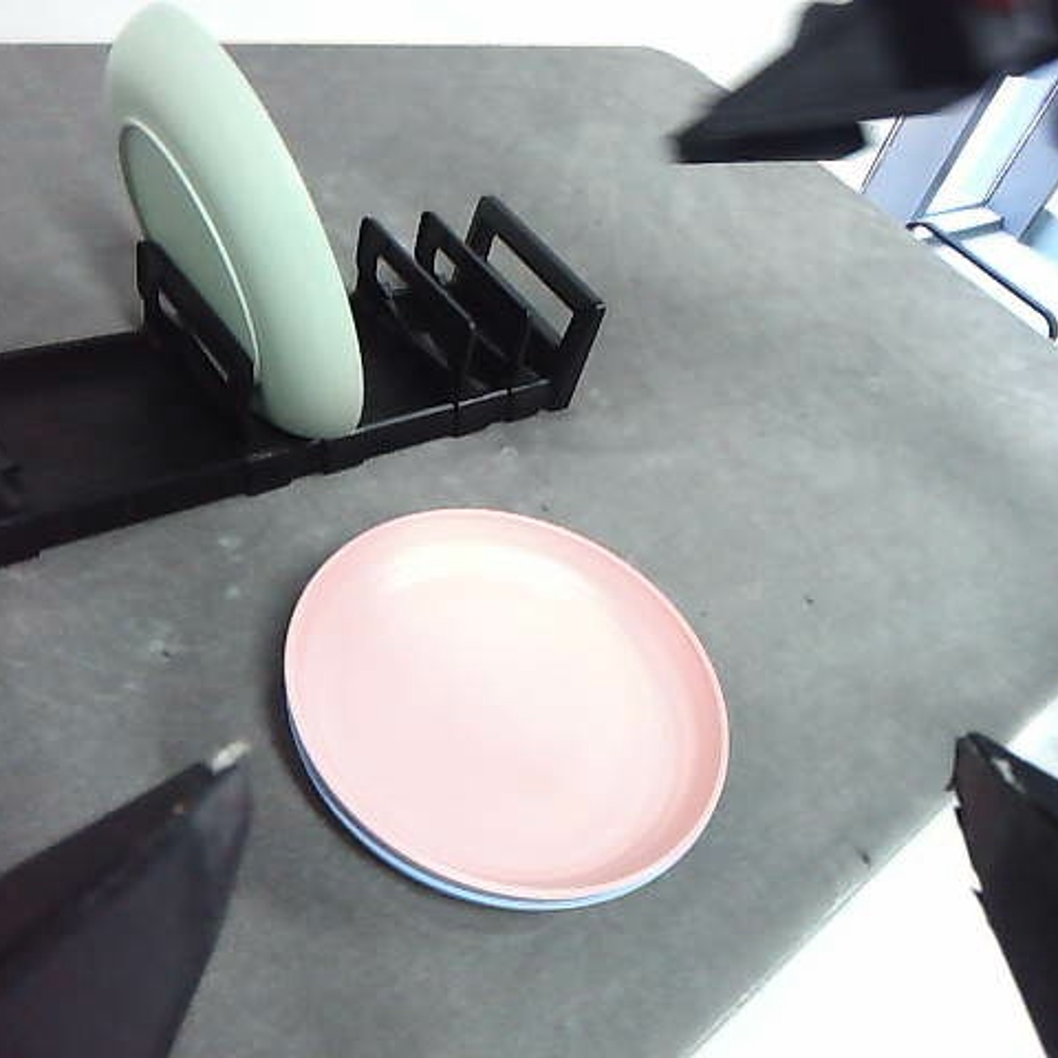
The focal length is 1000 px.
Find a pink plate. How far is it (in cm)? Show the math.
Location: (508, 704)
Edge pixels: (301, 602), (713, 808)
Apparent span = √((713 − 301)² + (808 − 602)²) = 461 px
Physical span ≈ 19.9 cm
Distance from the camera = focal length × physical span / apparent span = 1000 × 19.9 / 461 = 43.2 cm
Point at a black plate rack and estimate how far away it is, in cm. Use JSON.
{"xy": [23, 450], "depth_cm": 47.1}
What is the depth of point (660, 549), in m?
0.58
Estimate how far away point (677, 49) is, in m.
1.20
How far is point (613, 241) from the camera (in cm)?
81.7
